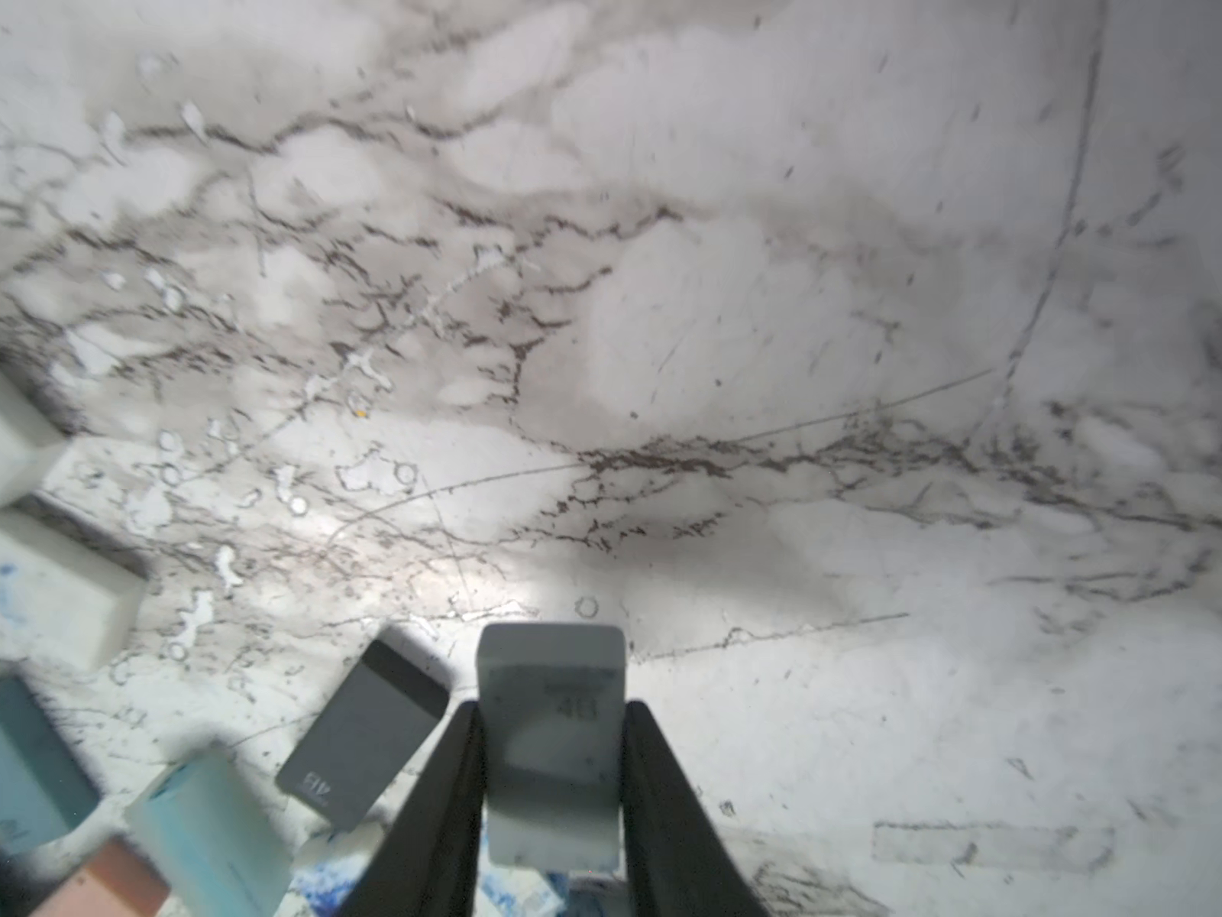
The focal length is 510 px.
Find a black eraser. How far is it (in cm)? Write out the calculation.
Position in the image: (379, 717)
Edges: (313, 808), (415, 667)
Apparent size = √((415 − 313)² + (808 − 667)²) = 174 px
True size ≈ 4.5 cm
Distance from the camera = focal length × true size / apparent size = 510 × 4.5 / 174 = 13.2 cm
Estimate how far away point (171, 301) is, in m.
0.118
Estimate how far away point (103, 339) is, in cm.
12.2
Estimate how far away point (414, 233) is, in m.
0.111
